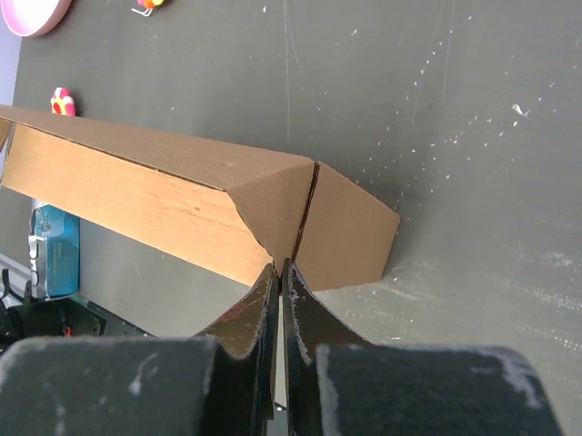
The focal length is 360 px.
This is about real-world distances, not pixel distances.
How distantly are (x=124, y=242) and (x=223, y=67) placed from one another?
0.26 metres

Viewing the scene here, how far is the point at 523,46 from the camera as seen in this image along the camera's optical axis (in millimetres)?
269

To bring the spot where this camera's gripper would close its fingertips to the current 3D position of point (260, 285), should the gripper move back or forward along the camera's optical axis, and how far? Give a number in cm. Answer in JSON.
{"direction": "back", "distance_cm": 3.5}

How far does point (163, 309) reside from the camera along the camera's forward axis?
439mm

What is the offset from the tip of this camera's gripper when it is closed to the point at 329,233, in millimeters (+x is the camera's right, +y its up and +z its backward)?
(25, 13, -51)

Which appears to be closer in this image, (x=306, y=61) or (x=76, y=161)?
(x=76, y=161)

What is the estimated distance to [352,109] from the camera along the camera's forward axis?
1.091 ft

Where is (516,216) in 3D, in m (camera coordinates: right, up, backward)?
(0.172, 0.003, -0.269)

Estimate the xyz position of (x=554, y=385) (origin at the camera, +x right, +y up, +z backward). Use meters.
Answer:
(0.190, -0.119, -0.254)

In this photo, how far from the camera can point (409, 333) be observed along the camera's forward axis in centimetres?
30.2

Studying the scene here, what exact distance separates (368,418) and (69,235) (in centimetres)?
58.6

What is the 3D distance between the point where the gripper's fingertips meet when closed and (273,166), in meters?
0.05

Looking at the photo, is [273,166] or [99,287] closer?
[273,166]

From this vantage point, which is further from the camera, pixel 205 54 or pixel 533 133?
pixel 205 54

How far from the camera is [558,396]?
0.828 feet

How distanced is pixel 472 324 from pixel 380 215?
116mm

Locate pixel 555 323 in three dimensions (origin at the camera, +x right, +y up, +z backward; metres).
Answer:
(0.192, -0.075, -0.256)

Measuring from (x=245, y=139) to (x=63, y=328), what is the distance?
392mm

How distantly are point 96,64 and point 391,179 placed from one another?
467 millimetres

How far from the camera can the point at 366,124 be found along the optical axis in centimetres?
32.6

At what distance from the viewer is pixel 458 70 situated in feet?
0.95

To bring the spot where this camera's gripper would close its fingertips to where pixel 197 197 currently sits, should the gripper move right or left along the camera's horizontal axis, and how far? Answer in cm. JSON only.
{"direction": "left", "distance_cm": 4.1}

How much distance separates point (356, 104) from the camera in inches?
13.03

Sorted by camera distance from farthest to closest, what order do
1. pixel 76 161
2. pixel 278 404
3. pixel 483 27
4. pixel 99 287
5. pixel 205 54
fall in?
pixel 99 287
pixel 205 54
pixel 483 27
pixel 76 161
pixel 278 404

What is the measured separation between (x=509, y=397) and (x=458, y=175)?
28.9 centimetres

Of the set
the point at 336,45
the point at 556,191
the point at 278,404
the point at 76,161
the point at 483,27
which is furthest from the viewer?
the point at 336,45

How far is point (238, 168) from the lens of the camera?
0.520 feet
